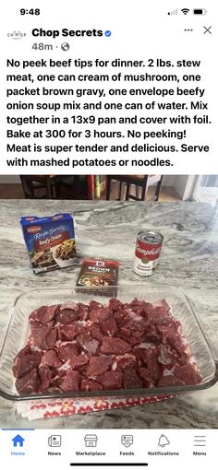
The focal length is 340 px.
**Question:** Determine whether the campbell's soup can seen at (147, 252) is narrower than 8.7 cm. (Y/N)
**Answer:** Y

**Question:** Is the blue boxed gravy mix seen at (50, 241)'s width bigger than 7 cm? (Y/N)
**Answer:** Y

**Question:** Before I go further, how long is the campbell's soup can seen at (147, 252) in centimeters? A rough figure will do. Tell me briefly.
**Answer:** Around 11 cm long.

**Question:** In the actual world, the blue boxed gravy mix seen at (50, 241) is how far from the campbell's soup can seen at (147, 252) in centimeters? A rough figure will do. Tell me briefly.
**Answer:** Straight line: 25 cm.

